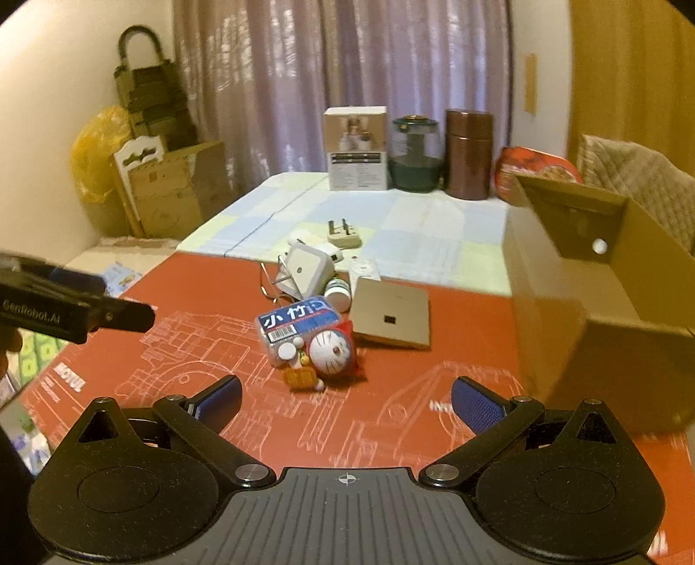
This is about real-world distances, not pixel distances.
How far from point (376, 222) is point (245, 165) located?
1.560 m

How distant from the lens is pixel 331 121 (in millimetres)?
628

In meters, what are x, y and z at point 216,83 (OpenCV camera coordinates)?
(-0.771, -1.303, 1.521)

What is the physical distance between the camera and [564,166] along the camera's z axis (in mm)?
521

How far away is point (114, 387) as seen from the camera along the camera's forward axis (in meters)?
0.303

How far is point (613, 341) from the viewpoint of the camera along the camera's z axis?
0.159 metres

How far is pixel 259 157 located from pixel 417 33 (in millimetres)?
1142

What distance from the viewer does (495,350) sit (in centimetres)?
32.1

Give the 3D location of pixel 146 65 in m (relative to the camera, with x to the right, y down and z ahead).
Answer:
(-1.236, -1.464, 1.343)

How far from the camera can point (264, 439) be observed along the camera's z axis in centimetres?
25.9

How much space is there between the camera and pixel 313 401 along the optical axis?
0.953 ft

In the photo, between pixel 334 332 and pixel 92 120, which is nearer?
pixel 334 332

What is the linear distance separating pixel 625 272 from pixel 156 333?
2.286ft

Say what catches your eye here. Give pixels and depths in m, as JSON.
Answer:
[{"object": "open cardboard box", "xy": [608, 277], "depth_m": 0.400}, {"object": "Doraemon toy", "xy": [333, 350], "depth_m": 0.283}]

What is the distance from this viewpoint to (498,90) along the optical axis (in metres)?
1.157

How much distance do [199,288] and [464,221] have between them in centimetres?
47.6

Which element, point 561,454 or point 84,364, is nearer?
point 561,454

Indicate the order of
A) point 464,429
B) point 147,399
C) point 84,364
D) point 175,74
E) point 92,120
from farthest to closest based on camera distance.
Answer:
point 175,74
point 92,120
point 84,364
point 147,399
point 464,429
